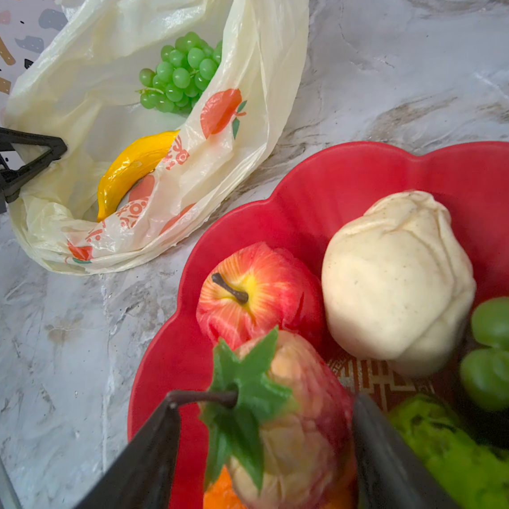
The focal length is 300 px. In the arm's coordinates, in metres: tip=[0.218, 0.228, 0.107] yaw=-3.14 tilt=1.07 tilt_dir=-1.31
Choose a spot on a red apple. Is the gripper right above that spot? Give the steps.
Red apple: at (262, 292)
Spot straight below the gripper: (340, 423)
Offset right in the picture ≈ -0.014 m
Offset up in the picture ≈ 0.048 m
Picture right, in the arm's axes = (cos(yaw), sin(yaw)) = (cos(-3.14), sin(-3.14)) = (-1.000, -0.002)
Picture up, in the arm's axes = (-sin(yaw), cos(yaw)) = (0.002, -1.000)
Move = offset right × picture right + offset up × picture up = -0.014 × (-1.000, -0.002) + 0.048 × (0.002, -1.000) = (0.014, -0.048) m
Target = tip + move = (0.218, 0.228) + (0.014, -0.048) = (0.232, 0.180) m
Distance to move = √(0.014² + (-0.048)²) = 0.050 m
Lined up (within 0.02 m)? 0.050 ≥ 0.02, so no
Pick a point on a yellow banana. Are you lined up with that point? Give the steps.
Yellow banana: at (146, 151)
Spot straight below the gripper: (340, 423)
Offset right in the picture ≈ -0.177 m
Offset up in the picture ≈ 0.241 m
Picture right, in the arm's axes = (cos(yaw), sin(yaw)) = (cos(-3.14), sin(-3.14)) = (-1.000, -0.002)
Picture up, in the arm's axes = (-sin(yaw), cos(yaw)) = (0.002, -1.000)
Move = offset right × picture right + offset up × picture up = -0.177 × (-1.000, -0.002) + 0.241 × (0.002, -1.000) = (0.177, -0.241) m
Target = tip + move = (0.218, 0.228) + (0.177, -0.241) = (0.395, -0.013) m
Distance to move = √(0.177² + (-0.241)²) = 0.299 m
Lined up (within 0.02 m)? 0.299 ≥ 0.02, so no
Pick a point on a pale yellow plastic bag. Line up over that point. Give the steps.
Pale yellow plastic bag: at (75, 95)
Spot straight below the gripper: (340, 423)
Offset right in the picture ≈ -0.231 m
Offset up in the picture ≈ 0.284 m
Picture right, in the arm's axes = (cos(yaw), sin(yaw)) = (cos(-3.14), sin(-3.14)) = (-1.000, -0.002)
Picture up, in the arm's axes = (-sin(yaw), cos(yaw)) = (0.002, -1.000)
Move = offset right × picture right + offset up × picture up = -0.231 × (-1.000, -0.002) + 0.284 × (0.002, -1.000) = (0.232, -0.284) m
Target = tip + move = (0.218, 0.228) + (0.232, -0.284) = (0.450, -0.056) m
Distance to move = √(0.232² + (-0.284)²) = 0.367 m
Lined up to begin with (within 0.02 m)? 0.367 ≥ 0.02, so no
